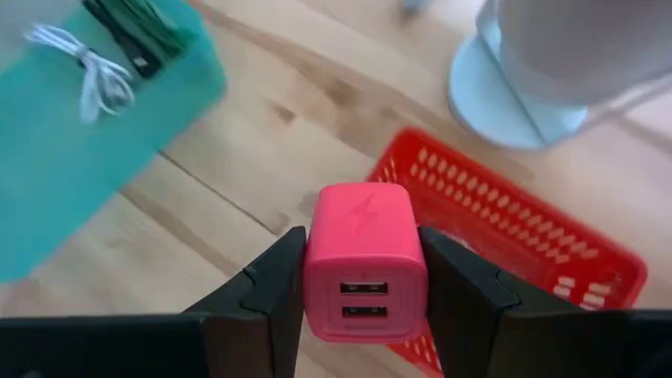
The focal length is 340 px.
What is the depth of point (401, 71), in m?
0.28
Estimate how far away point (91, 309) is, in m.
0.25
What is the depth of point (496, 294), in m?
0.07
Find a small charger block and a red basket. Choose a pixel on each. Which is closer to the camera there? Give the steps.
Small charger block: at (364, 260), depth ≈ 8.3 cm
Red basket: at (504, 247), depth ≈ 23.6 cm
Compare the depths: 8.3 < 23.6
Closer to the camera: small charger block
